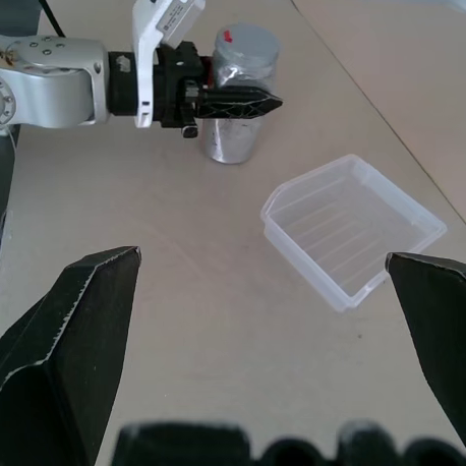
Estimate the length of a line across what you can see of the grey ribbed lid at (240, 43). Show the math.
Actual size ~ 4.9 cm
Edge pixels: (217, 38), (278, 51)
Size in pixels = sqrt((278 - 217)**2 + (51 - 38)**2) = 62 px
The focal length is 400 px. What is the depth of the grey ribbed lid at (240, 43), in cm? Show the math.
Depth = focal length * actual size / size in pixels = 400 * 4.9 / 62 = 31.6 cm
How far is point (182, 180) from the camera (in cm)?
35.8
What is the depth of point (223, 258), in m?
0.312
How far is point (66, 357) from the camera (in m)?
0.061
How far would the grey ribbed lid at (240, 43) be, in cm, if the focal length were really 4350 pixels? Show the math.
Depth = focal length * actual size / size in pixels = 4350 * 4.9 / 62 = 343.8 cm
